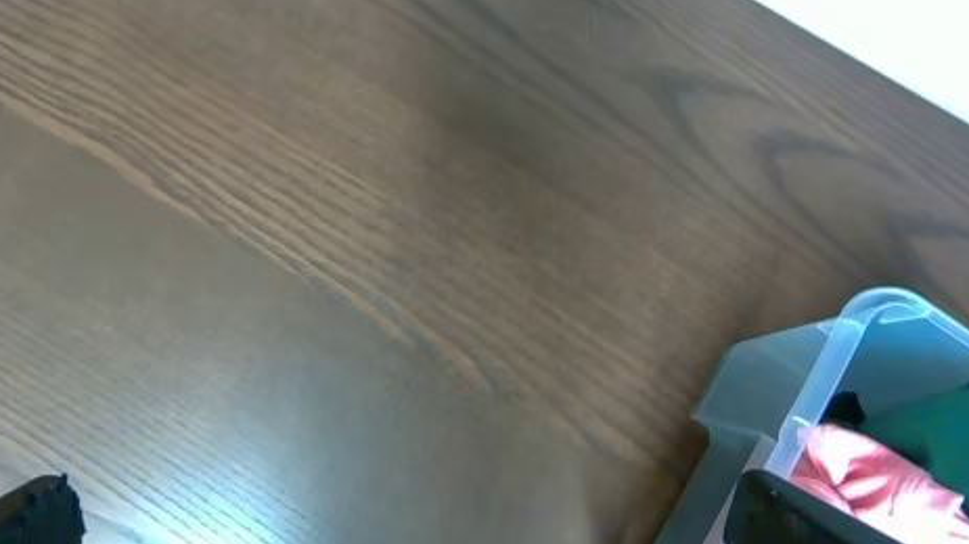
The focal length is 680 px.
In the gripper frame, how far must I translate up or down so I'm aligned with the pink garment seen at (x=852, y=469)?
0.17 meters down
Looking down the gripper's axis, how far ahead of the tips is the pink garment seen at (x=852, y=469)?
0.19 meters
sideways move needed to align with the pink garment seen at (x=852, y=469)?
0.23 meters right
